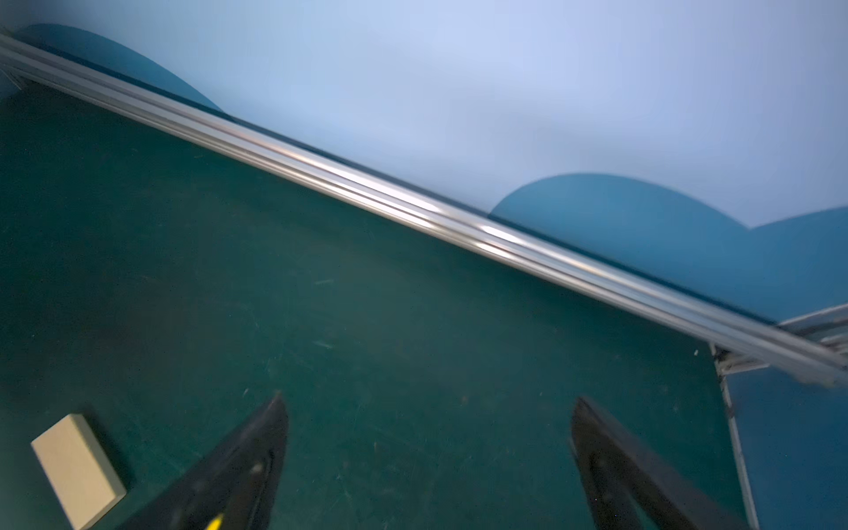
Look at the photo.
In the image from the wrist camera, what shift lines the gripper up on the yellow block? I need it in centimetres. left: 30.6 cm, down: 19.9 cm
How far must you still advance to be level with the yellow block? I need it in centimetres. approx. 9.1 cm
